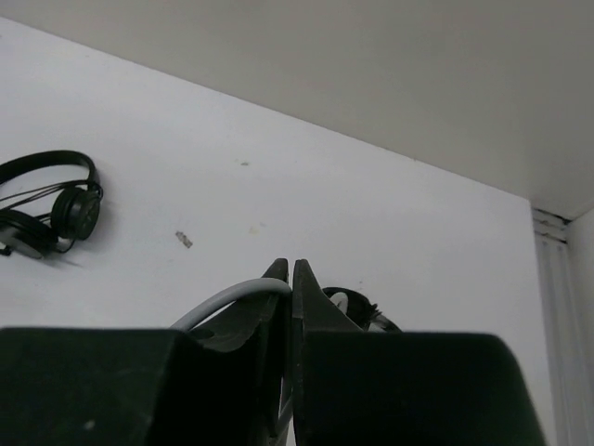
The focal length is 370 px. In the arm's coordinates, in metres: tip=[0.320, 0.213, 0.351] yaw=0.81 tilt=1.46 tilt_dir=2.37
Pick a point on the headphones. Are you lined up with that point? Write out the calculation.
Headphones: pixel (25, 234)
Spot straight below the gripper: (256, 395)
Gap right in the image ≈ -0.282 m
Gap up in the image ≈ 0.148 m
Image right, in the arm's axes = (cos(yaw), sin(yaw)) = (cos(0.81), sin(0.81)) = (0.689, 0.724)
Image up, in the arm's axes = (-sin(yaw), cos(yaw)) = (-0.724, 0.689)
Move = gap right × image right + gap up × image up = -0.282 × (0.689, 0.724) + 0.148 × (-0.724, 0.689) = (-0.301, -0.102) m
New position = tip + move = (0.320, 0.213) + (-0.301, -0.102) = (0.019, 0.111) m
Length of the move = √((-0.301)² + (-0.102)²) = 0.318 m
Lined up (within 0.02 m)? 0.318 ≥ 0.02, so no
